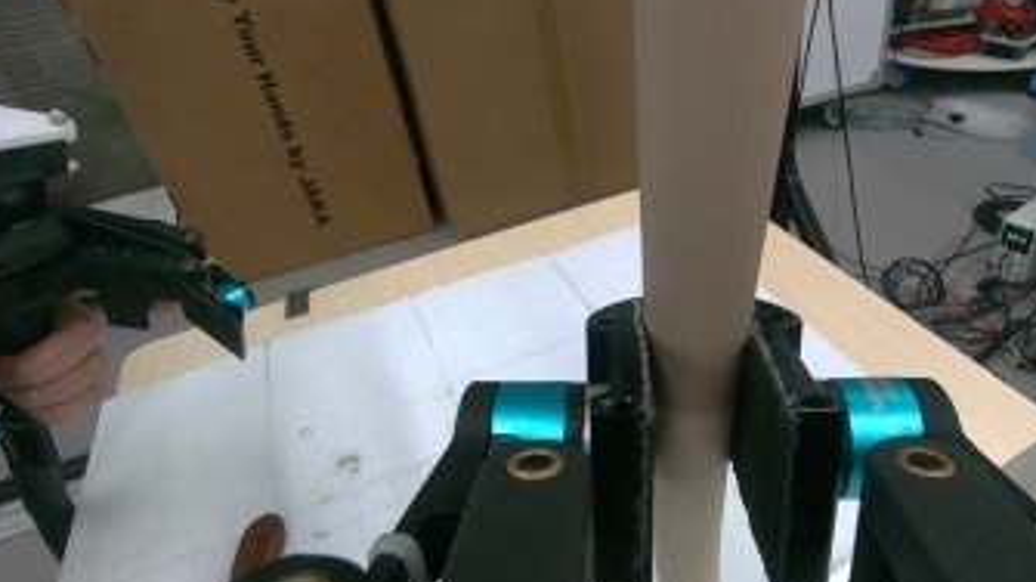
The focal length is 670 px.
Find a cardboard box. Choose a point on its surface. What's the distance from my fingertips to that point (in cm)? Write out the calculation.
Where the fingertips would meet: at (672, 368), depth ≈ 11.2 cm
Cardboard box: at (239, 47), depth ≈ 158.4 cm
Forward = object depth − fingertip depth = 158.4 − 11.2 = 147.2 cm
Right of the fingertips ≈ -91.0 cm
Down from the fingertips ≈ -67.4 cm
Total distance = √(forward² + right² + down²) = √(147.2² + (-91.0)² + (-67.4)²) = 185.7 cm
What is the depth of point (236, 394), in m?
0.51
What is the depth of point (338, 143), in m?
1.80
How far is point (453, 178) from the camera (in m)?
1.89
